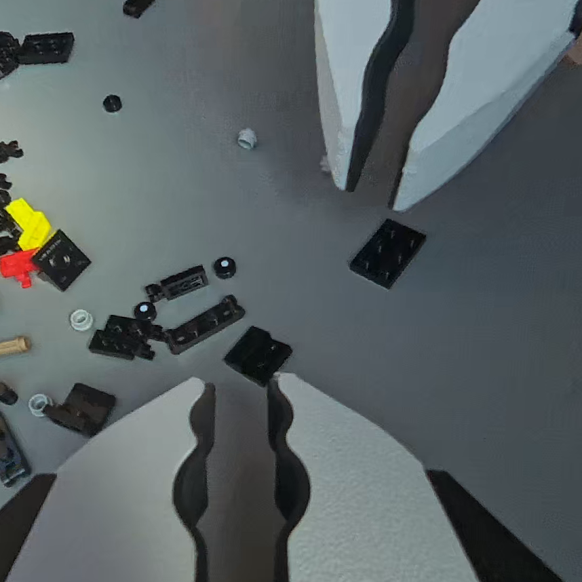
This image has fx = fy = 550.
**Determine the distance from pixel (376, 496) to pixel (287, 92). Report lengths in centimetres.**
20.8 centimetres

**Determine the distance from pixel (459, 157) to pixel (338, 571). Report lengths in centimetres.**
12.9 centimetres

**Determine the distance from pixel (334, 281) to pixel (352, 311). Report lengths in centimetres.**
1.4 centimetres

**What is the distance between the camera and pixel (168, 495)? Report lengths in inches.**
3.2 inches

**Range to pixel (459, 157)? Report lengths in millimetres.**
169 millimetres

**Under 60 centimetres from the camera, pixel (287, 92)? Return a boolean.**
True

